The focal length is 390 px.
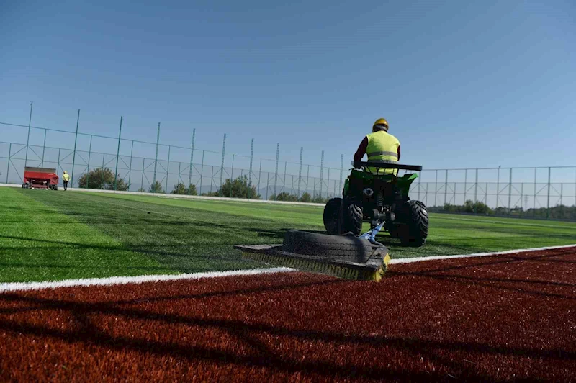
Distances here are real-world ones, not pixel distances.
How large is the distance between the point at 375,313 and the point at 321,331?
22.7 inches

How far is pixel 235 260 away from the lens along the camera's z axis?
13.8ft

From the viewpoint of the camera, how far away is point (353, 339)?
2.08 m

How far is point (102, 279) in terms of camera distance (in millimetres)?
2900

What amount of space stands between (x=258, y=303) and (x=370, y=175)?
150 inches

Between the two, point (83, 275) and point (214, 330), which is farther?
point (83, 275)

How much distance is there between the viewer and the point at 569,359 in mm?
2027

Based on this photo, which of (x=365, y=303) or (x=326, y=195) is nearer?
(x=365, y=303)

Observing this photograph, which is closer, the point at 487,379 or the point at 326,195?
the point at 487,379

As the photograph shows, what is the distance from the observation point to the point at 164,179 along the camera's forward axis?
45656mm

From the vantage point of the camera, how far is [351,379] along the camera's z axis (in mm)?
1612

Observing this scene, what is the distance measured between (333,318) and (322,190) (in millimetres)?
58259

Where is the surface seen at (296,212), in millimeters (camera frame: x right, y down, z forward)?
(471, 1167, 21906)

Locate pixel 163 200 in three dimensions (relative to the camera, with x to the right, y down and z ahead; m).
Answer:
(-8.07, 0.58, 25.02)

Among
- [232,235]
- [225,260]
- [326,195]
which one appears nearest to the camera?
[225,260]

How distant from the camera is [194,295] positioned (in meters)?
2.67

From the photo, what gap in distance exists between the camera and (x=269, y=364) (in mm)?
1692

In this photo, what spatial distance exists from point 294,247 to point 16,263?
241cm

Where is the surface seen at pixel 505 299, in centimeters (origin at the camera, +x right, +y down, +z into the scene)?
(188, 93, 332)

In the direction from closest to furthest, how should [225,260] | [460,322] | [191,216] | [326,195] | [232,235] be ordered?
[460,322] < [225,260] < [232,235] < [191,216] < [326,195]

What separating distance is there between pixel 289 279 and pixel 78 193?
27227mm

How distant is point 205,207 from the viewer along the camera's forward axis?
17656mm

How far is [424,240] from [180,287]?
483 cm
